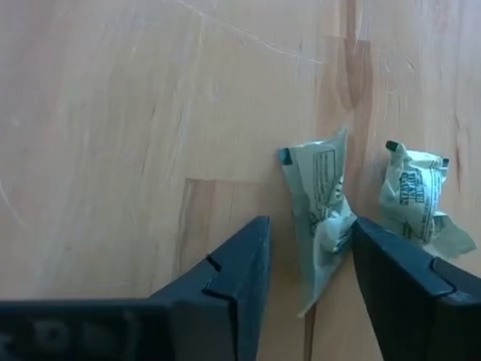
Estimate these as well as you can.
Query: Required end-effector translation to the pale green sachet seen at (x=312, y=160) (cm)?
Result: Head 0.2 cm to the left, 2.2 cm up and 1.1 cm forward.
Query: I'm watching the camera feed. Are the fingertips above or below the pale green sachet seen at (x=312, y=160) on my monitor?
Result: In the picture, the fingertips are below the pale green sachet seen at (x=312, y=160).
